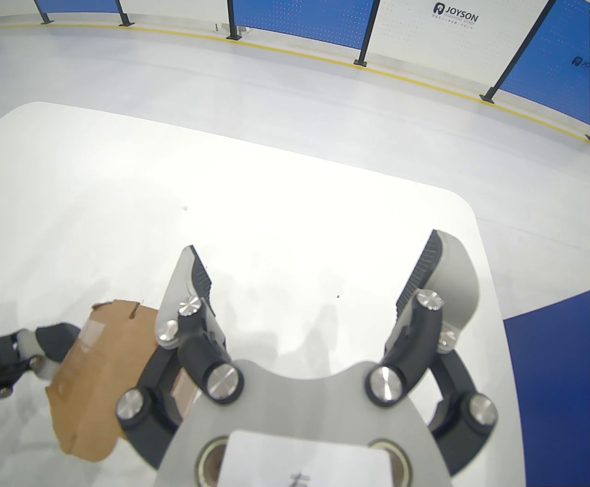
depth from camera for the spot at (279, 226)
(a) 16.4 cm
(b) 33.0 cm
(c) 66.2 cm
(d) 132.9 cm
b
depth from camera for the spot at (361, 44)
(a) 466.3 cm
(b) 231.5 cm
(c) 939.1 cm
b
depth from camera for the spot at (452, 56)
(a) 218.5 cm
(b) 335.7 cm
a
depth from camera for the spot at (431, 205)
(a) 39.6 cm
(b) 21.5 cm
a
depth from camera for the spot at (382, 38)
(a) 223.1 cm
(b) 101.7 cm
a
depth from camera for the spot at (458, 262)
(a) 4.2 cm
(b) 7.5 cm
b
